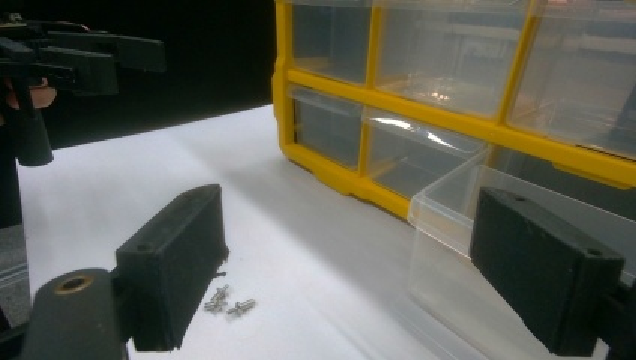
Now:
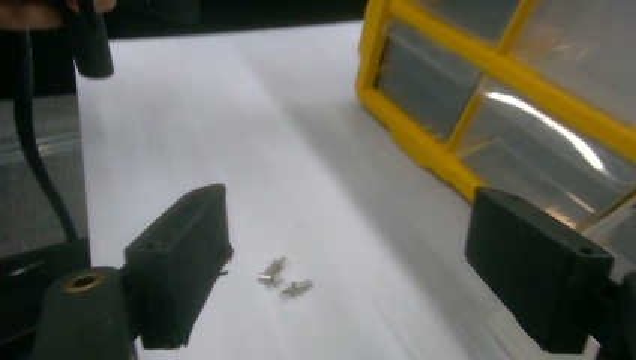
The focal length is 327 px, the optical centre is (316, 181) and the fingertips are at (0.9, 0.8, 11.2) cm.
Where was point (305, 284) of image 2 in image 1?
[248, 303]
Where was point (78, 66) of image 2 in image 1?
[20, 160]
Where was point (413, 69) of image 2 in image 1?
[327, 125]
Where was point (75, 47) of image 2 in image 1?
[18, 141]
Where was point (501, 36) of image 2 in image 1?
[366, 76]
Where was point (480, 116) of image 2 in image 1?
[376, 139]
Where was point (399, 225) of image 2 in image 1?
[332, 242]
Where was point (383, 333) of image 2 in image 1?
[325, 329]
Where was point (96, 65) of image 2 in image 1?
[38, 154]
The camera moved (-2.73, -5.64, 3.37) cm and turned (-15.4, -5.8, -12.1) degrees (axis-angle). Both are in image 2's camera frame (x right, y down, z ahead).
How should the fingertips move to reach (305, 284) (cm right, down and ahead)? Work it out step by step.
In image 1: (248, 303)
Lens distortion: small
With the camera's turn undone = (248, 303) rotated by (15.4, 5.8, 12.1) degrees = (271, 197)
Disparity in y = 197 − 284 = -87 px
Pixels from centre = 197 − 181 = 16 px
Depth = (focal length × move down − pixels from centre × move ahead) ÷ disparity = (327 × (-5.64) − 16 × 3.37) ÷ (-87) = (-1844.28 − 53.92) ÷ (-87) = -1898.2 ÷ (-87) = 21.8 cm
Right of the camera = (x − centre x) × depth ÷ focal length = (305 − 316) × 21.8 ÷ 327 = -0.7 cm
Down from the camera = (y − centre y) × depth ÷ focal length = (284 − 181) × 21.8 ÷ 327 = 6.9 cm
From the fingertips = (right, down, depth) − fingertips = (-0.7, 6.9, 21.8) − (0.9, 0.8, 11.2) = (-1.6, 6.1, 10.6) cm
Is that point where the fingertips would close? no
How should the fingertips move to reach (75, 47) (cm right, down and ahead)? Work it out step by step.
In image 1: (18, 141)
Lens distortion: small
With the camera's turn undone = (18, 141) rotated by (15.4, 5.8, 12.1) degrees = (73, -7)
Disparity in y = -7 − 47 = -54 px
Pixels from centre = -7 − 181 = -188 px
Depth = (focal length × move down − pixels from centre × move ahead) ÷ disparity = (327 × (-5.64) − (-188) × 3.37) ÷ (-54) = (-1844.28 − (-633.56)) ÷ (-54) = -1210.72 ÷ (-54) = 22.4 cm
Right of the camera ≈ -16.7 cm
Down from the camera ≈ -9.3 cm
From the fingertips = (right, down, depth) − fingertips = (-16.7, -9.3, 22.4) − (0.9, 0.8, 11.2) = (-17.6, -10.1, 11.2) cm
Is that point where the fingertips would close? no
